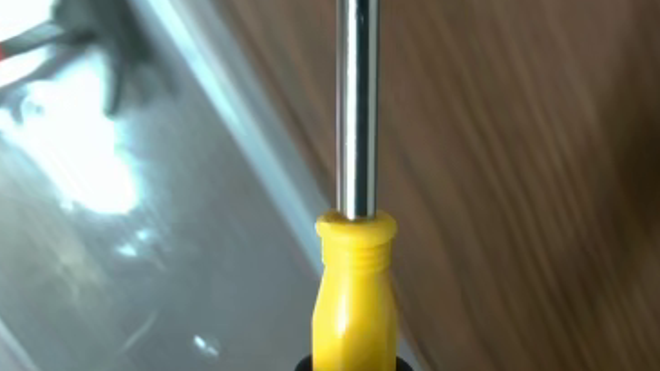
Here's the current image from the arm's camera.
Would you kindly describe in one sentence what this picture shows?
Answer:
A tool with a yellow handle and a shiny metal shaft is seen up close, with a blurry brown wood-grain surface and a shiny grey surface behind it.
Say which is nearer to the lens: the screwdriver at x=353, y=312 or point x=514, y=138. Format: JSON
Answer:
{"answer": "screwdriver at x=353, y=312"}
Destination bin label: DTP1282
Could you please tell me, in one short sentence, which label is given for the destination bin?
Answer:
The destination bin label is DTP1282.
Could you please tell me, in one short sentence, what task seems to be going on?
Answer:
A tool seems to be being held or moved above a surface.
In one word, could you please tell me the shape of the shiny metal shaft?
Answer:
Cylindrical
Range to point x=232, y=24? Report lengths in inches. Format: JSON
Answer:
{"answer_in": 9.0}
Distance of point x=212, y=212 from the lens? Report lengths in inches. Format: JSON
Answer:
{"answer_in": 9.8}
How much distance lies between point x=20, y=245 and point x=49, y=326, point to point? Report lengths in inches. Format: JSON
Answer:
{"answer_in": 1.6}
